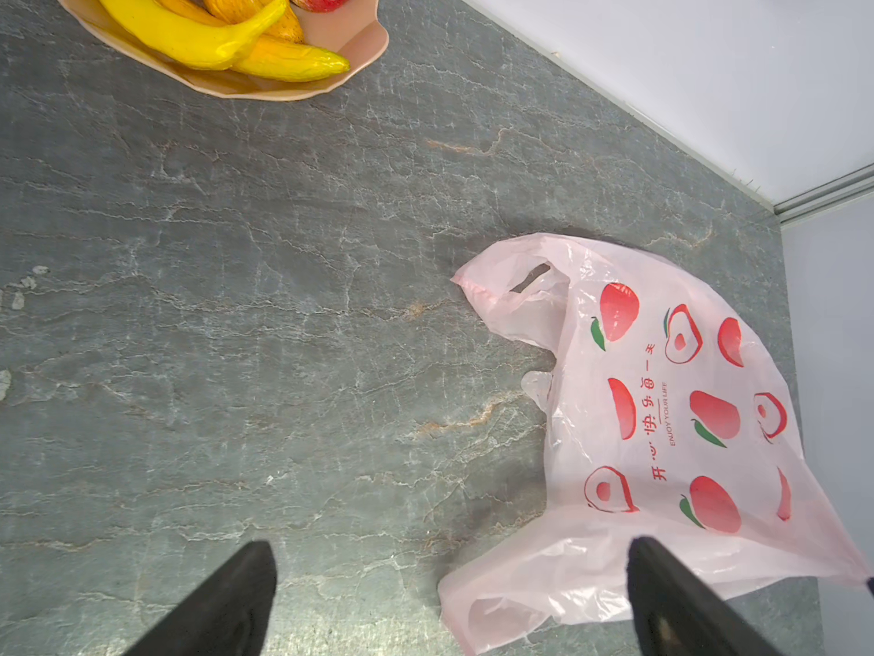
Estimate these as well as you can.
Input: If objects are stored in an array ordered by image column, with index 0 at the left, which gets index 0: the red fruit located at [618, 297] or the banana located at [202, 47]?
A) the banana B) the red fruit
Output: A)
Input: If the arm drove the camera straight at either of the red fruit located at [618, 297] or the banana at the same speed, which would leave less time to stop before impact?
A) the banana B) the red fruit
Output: A)
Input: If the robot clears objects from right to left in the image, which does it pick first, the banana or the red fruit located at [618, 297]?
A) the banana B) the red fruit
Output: B)
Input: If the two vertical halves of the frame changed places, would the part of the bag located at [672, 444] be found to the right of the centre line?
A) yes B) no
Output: B)
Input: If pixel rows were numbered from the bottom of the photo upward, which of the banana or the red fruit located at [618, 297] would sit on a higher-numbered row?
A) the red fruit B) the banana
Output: B)
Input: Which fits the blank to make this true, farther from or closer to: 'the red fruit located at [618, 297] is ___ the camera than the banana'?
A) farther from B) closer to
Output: A)
